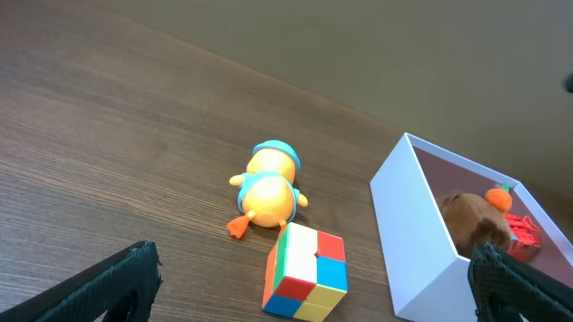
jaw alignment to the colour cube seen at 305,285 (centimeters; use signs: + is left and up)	0.7, -11.7
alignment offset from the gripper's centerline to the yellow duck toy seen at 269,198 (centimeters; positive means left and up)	4.1, -10.0
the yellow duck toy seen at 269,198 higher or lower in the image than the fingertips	higher
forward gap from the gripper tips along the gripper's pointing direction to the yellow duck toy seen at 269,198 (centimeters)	16.8
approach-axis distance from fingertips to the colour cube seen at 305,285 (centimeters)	8.9
